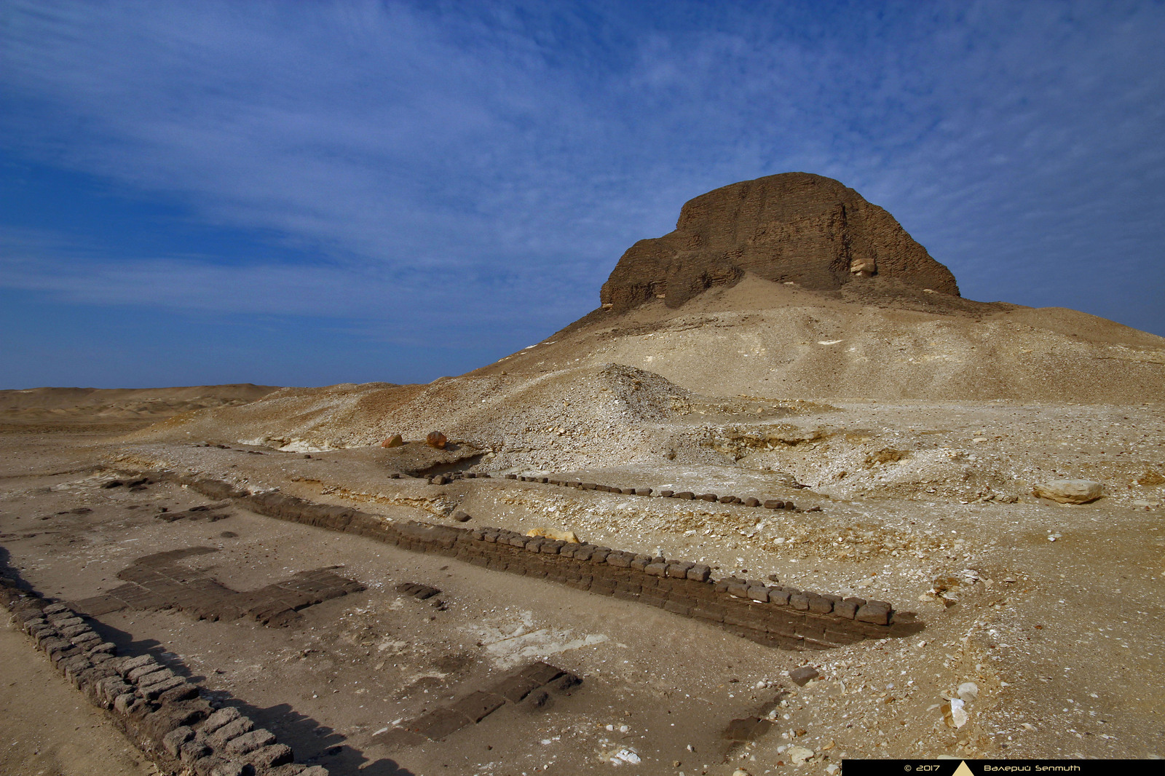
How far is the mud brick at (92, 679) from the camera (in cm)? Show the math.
Endpoints: (72, 684), (114, 670)
True size ≈ 35.8 cm
Size in the image = √((114 - 72)² + (684 - 670)²) = 44 px
Focal length ≈ 540 px
Depth = focal length · true size / size in the image = 540 · 35.8 / 44 = 439.4 cm
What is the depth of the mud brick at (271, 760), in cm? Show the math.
Endpoints: (249, 764), (291, 748)
True size ≈ 26.7 cm
Size in the image = √((291 - 249)² + (764 - 748)²) = 45 px
Depth = focal length · true size / size in the image = 540 · 26.7 / 45 = 320.4 cm
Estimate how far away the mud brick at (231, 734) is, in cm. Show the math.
Endpoints: (209, 745), (250, 719)
True size ≈ 31.5 cm
Size in the image = √((250 - 209)² + (745 - 719)²) = 49 px
Depth = focal length · true size / size in the image = 540 · 31.5 / 49 = 347.1 cm
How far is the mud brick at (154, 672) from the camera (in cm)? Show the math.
Endpoints: (130, 682), (170, 671)
True size ≈ 33.0 cm
Size in the image = √((170 - 130)² + (682 - 671)²) = 41 px
Depth = focal length · true size / size in the image = 540 · 33.0 / 41 = 434.6 cm
